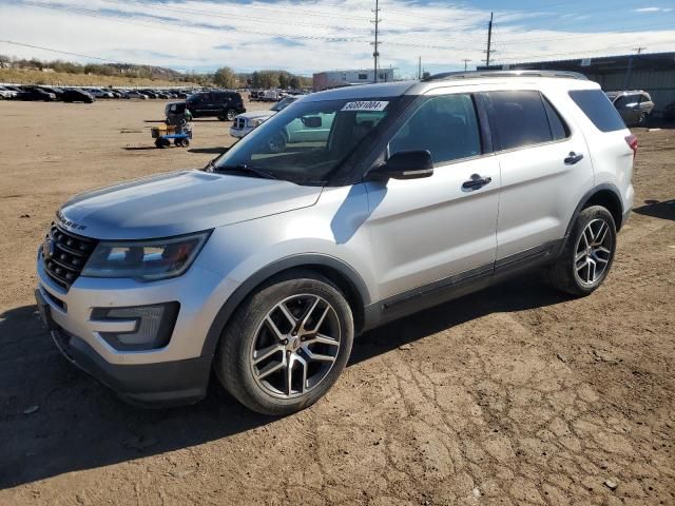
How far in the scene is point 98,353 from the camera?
261 cm

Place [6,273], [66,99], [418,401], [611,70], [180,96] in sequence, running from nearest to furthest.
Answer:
[418,401] < [6,273] < [611,70] < [66,99] < [180,96]

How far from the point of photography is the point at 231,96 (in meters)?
34.8

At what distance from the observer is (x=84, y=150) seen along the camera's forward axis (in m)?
16.7

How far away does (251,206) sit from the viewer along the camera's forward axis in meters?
2.79

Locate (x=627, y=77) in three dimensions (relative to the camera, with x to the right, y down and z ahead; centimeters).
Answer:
(2059, -1249, 3725)

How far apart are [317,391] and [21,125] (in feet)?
93.4

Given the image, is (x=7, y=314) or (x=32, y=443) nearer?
(x=32, y=443)

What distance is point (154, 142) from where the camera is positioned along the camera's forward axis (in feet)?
62.4

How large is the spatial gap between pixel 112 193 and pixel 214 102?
33.2 m

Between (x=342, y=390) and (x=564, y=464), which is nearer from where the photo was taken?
(x=564, y=464)

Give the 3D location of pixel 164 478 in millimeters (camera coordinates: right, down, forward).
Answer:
(-843, 1094, 2545)

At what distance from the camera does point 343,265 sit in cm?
300

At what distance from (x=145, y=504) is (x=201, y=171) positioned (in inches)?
90.5

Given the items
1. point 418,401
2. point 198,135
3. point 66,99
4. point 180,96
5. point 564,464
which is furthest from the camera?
point 180,96

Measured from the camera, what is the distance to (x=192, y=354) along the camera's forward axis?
2.60 meters

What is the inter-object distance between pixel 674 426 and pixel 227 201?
273cm

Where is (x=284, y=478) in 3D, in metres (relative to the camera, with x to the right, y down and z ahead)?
(-0.26, 1.09, 2.54)

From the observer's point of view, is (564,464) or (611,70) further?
(611,70)

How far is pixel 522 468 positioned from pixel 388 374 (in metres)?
1.09

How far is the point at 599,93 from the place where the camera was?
480 cm

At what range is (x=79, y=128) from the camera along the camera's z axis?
26.0 meters

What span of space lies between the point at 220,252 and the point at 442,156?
171 cm
